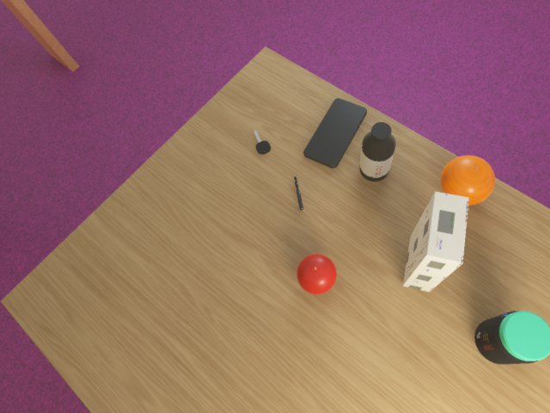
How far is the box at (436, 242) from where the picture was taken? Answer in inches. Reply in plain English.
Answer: Around 17.1 in.
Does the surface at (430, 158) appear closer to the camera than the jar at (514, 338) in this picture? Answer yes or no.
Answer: No.
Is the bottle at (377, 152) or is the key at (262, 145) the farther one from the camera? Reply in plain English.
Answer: The key is the farther one.
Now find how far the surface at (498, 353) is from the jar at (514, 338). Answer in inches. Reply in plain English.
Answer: About 1.7 in apart.
